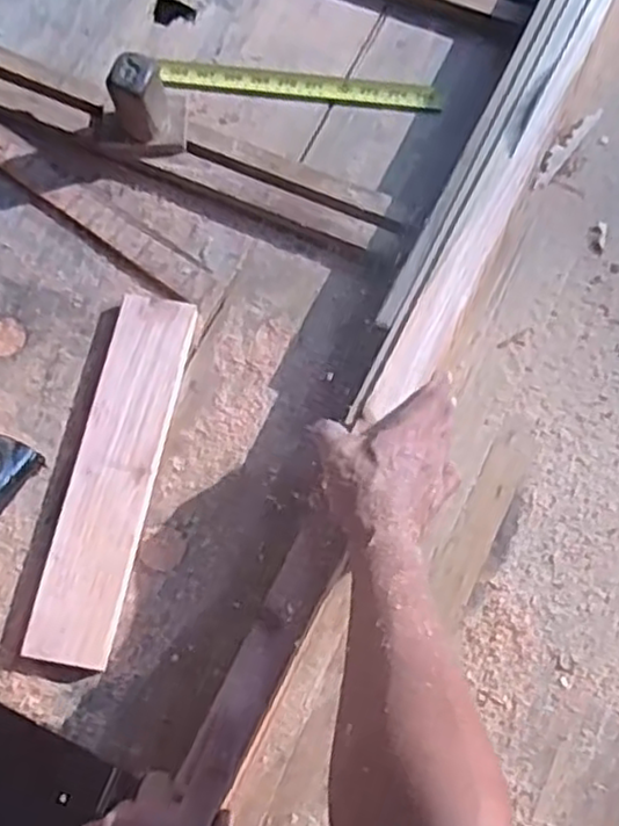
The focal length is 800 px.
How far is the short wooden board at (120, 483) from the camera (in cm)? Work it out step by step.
Edges: (164, 300), (61, 668)
Real size ≈ 29.4 cm
Size in the image = √((164 − 61)² + (668 − 300)²) = 382 px
Distance from the camera = focal length × real size ÷ size in the image = 800 × 29.4 ÷ 382 = 61.6 cm
